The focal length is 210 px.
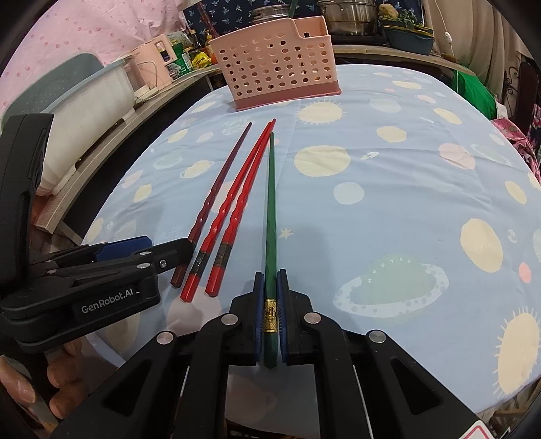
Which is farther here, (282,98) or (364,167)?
(282,98)

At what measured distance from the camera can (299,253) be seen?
0.14 meters

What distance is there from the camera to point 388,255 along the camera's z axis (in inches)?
4.65

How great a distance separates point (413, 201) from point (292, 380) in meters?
0.15

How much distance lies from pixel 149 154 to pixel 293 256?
0.35 meters

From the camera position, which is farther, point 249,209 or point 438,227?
point 249,209

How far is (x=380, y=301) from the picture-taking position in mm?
103

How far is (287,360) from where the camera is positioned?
0.200 feet

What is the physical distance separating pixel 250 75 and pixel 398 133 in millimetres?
239

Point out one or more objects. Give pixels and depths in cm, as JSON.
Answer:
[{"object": "green chopstick", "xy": [271, 209], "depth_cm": 16.3}]

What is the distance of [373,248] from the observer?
0.409 feet

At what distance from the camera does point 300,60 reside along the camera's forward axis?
24.3 centimetres

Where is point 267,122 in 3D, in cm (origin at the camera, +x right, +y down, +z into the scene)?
(-0.6, -14.5, 26.6)

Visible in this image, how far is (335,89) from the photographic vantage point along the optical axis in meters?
0.28

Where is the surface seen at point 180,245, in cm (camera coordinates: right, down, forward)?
(-6.6, 1.3, 14.2)

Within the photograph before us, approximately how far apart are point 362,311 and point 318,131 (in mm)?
197

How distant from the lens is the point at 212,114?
35.8cm

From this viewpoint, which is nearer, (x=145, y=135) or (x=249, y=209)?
(x=249, y=209)
